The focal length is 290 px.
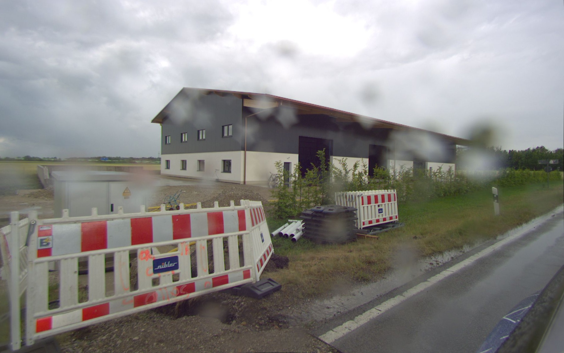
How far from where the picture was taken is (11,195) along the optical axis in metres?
15.2

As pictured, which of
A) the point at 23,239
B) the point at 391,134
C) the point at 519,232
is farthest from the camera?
the point at 391,134

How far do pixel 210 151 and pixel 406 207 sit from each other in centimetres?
2347

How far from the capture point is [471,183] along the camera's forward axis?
2080 centimetres

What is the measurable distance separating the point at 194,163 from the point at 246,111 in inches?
446

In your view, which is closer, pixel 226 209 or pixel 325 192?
pixel 325 192

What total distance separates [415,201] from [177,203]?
11173mm

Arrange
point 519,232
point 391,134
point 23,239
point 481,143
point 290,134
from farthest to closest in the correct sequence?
point 481,143 > point 391,134 > point 290,134 > point 23,239 > point 519,232

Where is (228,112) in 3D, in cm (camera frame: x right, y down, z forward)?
(-495, -575, 2897)

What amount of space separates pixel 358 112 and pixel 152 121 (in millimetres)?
30611

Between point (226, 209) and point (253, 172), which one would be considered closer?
point (226, 209)

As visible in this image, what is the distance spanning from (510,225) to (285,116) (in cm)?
2470

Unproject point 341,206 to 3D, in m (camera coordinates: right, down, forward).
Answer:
(1.70, 0.85, 7.84)

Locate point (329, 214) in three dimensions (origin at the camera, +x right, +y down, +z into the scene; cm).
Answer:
(128, 100, 725)

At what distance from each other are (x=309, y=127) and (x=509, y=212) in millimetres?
25011

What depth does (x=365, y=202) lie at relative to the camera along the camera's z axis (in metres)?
8.46

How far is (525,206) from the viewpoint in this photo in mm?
10822

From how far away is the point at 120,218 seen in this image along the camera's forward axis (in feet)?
25.1

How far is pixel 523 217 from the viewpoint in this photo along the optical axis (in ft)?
29.0

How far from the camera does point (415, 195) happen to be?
14.9m

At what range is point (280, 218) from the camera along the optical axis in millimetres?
8903

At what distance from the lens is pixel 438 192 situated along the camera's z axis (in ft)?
55.6
